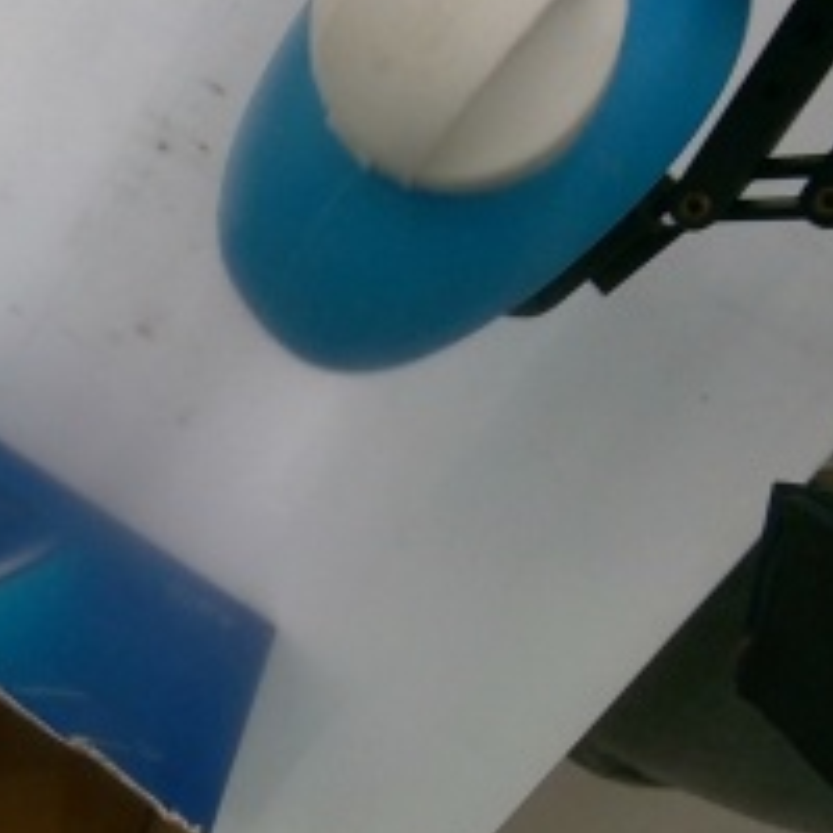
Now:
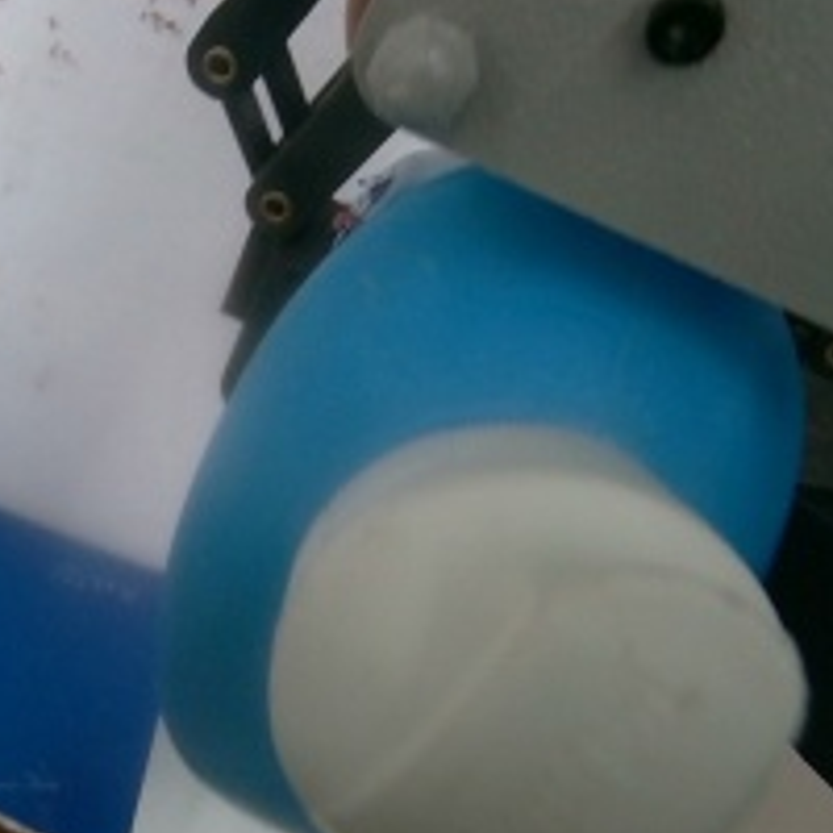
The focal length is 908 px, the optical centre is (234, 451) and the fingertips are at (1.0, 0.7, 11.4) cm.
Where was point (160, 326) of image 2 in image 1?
[291, 390]
